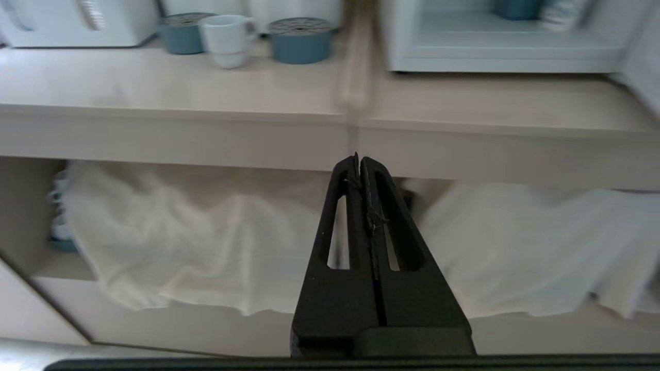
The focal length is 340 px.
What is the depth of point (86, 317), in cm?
95.0
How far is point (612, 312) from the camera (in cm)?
74.8
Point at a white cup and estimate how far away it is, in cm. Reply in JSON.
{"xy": [228, 39], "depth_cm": 54.4}
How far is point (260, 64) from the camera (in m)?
0.592
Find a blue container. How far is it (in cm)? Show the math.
Pixel: (301, 35)
Endpoints: (271, 42), (331, 38)
Span in the image = sqrt((331 - 271)^2 + (42 - 38)^2) = 60 px
Physical span ≈ 10.5 cm
Depth = focal length * physical span / span in the image = 340 * 10.5 / 60 = 59.5 cm
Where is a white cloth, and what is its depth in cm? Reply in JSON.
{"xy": [193, 233], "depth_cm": 77.6}
